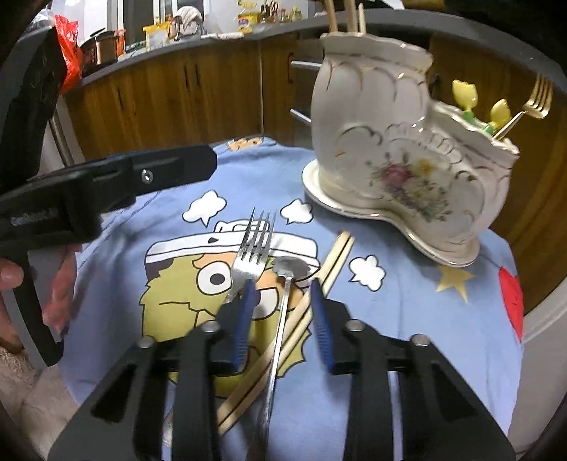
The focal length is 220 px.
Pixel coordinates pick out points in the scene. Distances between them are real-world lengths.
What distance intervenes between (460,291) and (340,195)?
13.5 centimetres

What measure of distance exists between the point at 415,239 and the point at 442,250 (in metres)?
0.025

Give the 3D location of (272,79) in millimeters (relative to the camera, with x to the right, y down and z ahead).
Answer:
(-44, -788, 932)

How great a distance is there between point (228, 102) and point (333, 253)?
1272mm

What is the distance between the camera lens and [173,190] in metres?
0.218

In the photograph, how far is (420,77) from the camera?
0.092 metres

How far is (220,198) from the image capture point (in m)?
0.209

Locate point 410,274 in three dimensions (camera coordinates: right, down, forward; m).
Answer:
(0.102, 0.033, 0.148)

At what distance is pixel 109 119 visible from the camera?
0.830 metres

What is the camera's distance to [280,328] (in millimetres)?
123

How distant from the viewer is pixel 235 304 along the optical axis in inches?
3.78

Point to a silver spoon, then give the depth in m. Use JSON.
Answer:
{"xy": [290, 267], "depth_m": 0.156}

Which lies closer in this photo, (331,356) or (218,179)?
(331,356)

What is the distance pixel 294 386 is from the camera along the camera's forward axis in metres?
0.099

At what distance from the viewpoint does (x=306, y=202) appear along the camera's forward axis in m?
0.204

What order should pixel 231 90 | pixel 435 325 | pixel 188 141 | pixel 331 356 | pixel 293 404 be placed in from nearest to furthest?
pixel 331 356
pixel 293 404
pixel 435 325
pixel 231 90
pixel 188 141

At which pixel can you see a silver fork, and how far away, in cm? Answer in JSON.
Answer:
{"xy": [253, 255], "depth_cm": 16.4}

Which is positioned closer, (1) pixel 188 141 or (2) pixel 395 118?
(2) pixel 395 118

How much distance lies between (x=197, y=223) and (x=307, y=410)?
168 mm
